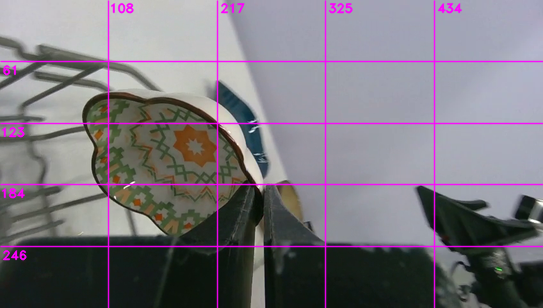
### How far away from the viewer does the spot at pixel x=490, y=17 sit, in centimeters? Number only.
62.2

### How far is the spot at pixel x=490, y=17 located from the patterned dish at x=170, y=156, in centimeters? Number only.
78.9

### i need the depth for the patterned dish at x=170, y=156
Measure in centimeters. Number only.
16.8

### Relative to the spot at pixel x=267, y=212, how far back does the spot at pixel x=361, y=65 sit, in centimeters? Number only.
61.8

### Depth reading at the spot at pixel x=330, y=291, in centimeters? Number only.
3.0

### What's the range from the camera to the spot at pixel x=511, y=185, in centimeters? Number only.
72.8

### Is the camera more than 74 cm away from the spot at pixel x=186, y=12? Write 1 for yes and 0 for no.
0

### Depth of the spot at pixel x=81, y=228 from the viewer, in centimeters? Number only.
24.4

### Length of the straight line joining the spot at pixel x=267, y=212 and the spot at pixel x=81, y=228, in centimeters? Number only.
22.5

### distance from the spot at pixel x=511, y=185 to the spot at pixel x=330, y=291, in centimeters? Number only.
94.7

